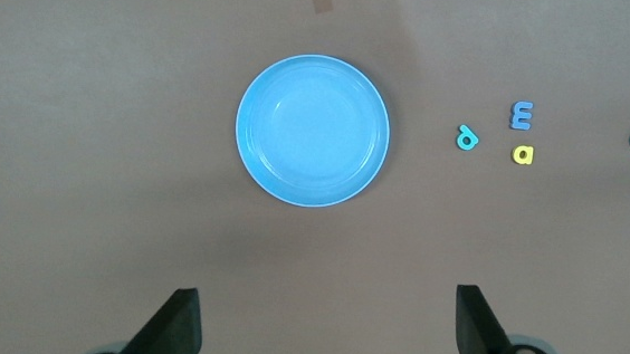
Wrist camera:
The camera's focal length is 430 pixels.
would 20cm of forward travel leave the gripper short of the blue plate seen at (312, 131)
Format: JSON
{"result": true}

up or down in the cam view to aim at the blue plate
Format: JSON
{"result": "up"}

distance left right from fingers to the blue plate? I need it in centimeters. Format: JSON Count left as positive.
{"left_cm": 5.1}

